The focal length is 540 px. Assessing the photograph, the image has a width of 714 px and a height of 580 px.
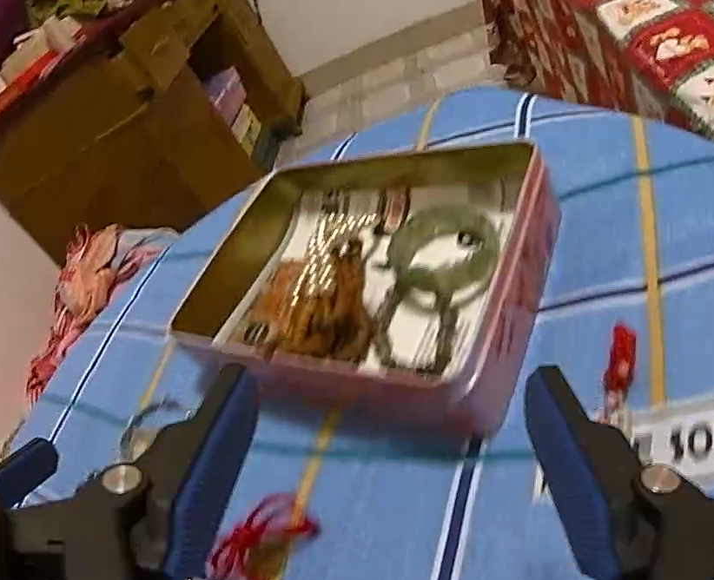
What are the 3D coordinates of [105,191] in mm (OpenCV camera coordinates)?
(-644, -238, 1236)

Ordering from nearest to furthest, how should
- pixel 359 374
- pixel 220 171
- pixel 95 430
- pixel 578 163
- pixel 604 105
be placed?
pixel 359 374 → pixel 578 163 → pixel 95 430 → pixel 604 105 → pixel 220 171

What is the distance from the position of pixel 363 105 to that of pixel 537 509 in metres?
1.953

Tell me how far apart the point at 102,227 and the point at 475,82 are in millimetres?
1289

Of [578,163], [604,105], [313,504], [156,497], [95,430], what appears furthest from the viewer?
[604,105]

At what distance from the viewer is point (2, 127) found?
1.083 m

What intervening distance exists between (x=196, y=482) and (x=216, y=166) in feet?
4.504

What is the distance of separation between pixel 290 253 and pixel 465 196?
0.135 meters

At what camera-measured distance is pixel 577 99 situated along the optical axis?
0.787 meters

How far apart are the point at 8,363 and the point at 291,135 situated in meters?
1.387

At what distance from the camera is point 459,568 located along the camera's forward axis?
18.9cm

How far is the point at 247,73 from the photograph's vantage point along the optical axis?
183.0cm

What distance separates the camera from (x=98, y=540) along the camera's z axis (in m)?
0.065

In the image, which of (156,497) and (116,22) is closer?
(156,497)

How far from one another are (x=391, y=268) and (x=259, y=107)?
1799 mm

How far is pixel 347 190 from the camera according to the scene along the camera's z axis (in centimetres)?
37.2

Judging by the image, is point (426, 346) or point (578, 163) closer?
point (426, 346)

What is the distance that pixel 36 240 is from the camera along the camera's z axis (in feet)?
4.438

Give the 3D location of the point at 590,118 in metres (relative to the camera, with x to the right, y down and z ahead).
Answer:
(0.153, -0.111, 0.314)

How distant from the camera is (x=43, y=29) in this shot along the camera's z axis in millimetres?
1071

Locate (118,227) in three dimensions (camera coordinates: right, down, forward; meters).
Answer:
(-0.631, -0.152, 1.303)

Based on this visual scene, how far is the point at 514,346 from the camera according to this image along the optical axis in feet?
0.750

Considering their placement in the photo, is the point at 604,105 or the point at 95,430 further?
the point at 604,105
